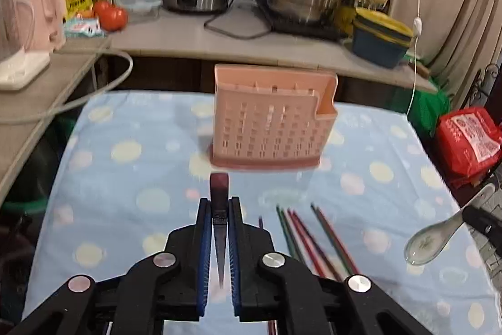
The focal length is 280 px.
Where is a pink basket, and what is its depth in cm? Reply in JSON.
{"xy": [275, 118], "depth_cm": 37.5}
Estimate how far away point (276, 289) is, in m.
0.07
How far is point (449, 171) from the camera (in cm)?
80.9
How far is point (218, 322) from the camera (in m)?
0.25
